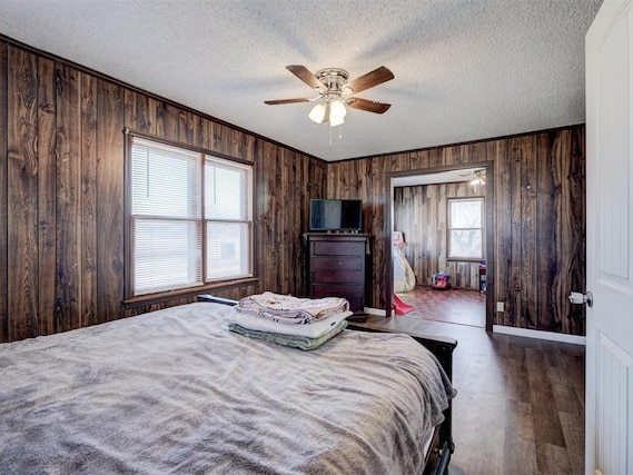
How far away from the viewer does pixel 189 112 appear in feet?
9.90

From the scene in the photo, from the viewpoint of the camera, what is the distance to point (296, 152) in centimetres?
454

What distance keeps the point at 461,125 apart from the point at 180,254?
3282 millimetres

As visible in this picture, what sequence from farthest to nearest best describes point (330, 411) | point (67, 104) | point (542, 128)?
point (542, 128) > point (67, 104) > point (330, 411)

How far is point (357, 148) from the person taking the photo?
4.50m

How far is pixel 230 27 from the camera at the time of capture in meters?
1.84

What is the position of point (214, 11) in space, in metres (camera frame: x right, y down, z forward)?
(-0.57, -1.24, 1.71)

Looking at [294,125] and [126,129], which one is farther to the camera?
[294,125]

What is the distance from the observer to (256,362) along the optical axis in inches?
50.9

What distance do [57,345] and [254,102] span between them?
7.79 ft

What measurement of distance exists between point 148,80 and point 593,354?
322 centimetres

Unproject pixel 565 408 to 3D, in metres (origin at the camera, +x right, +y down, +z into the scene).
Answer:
(1.74, 1.20, 2.31)

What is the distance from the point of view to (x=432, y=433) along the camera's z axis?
136 centimetres

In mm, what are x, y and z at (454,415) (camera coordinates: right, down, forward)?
(948, 1233, 2235)

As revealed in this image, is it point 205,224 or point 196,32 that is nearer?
point 196,32

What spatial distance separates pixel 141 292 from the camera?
2.63m

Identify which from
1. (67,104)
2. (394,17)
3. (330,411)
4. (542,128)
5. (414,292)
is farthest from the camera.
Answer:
(414,292)

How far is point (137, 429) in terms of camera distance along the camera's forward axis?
2.71 ft

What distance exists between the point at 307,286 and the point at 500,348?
96.2 inches

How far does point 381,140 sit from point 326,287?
6.81 ft

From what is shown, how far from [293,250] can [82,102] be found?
2906 mm

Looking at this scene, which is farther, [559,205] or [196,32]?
[559,205]

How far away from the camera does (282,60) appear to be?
2.19 metres
